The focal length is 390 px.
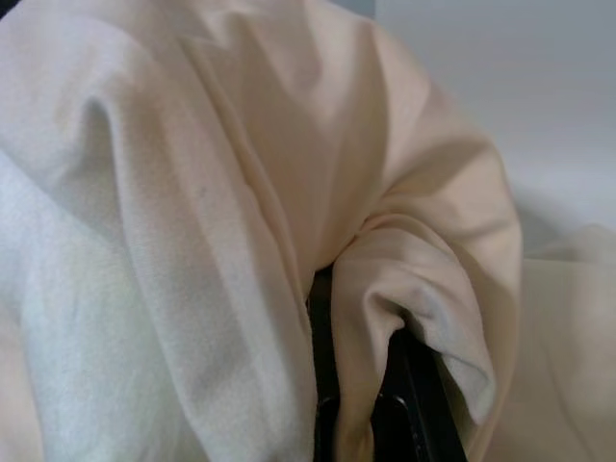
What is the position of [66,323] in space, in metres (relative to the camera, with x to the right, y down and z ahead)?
(-0.040, 0.016, 0.064)

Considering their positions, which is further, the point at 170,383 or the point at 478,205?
the point at 478,205

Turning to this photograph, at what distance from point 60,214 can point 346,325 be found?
0.052 meters

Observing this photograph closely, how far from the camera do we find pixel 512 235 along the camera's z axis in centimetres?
10.7

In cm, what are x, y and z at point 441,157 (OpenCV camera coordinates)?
(3.6, -1.9, 10.7)

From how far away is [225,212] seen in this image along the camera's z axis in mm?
60

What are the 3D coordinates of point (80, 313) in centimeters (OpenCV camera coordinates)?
(-3.8, 1.4, 6.4)

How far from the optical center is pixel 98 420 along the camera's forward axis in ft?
0.198

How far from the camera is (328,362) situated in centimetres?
7.0

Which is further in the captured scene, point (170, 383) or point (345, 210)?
point (345, 210)

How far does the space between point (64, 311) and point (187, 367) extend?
0.081ft

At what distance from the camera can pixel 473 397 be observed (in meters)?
0.071

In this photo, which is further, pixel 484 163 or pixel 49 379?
pixel 484 163

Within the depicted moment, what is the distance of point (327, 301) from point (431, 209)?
1.66 inches

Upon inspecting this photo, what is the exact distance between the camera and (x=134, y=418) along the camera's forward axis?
0.198 ft

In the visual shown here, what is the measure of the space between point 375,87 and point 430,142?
2.2cm

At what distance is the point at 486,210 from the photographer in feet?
0.352

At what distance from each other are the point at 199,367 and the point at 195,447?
0.014 m

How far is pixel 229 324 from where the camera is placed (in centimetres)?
5.5

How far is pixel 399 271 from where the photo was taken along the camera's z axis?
74 millimetres
